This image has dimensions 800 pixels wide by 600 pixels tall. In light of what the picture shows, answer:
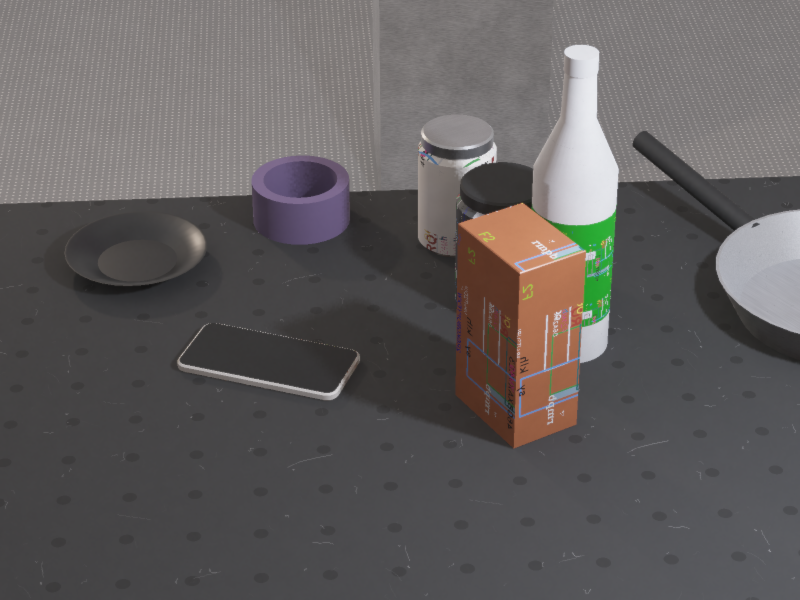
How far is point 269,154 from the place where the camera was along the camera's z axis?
3.747m

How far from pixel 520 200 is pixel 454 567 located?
38.9 centimetres

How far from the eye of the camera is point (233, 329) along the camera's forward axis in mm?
1898

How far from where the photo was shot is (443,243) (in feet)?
6.586

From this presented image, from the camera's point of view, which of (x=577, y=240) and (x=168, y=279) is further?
(x=168, y=279)

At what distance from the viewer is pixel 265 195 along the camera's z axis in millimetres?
2031

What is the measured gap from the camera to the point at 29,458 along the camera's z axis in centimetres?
174.6

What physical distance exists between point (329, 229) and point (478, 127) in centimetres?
18.9

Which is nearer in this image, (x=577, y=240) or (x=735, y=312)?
(x=577, y=240)

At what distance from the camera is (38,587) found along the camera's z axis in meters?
1.604

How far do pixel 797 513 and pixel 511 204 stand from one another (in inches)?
15.35

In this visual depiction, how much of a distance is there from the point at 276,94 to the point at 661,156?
1.975 m

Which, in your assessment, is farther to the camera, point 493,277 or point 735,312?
point 735,312

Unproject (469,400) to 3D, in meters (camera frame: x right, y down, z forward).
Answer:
(0.062, 0.090, 1.801)

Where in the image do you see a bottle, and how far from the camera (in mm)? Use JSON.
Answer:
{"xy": [581, 190], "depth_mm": 1762}

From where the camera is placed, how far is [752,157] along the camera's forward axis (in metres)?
3.732

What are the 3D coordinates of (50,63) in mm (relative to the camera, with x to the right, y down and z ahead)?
(-709, -480, 4069)

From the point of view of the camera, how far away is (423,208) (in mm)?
2005
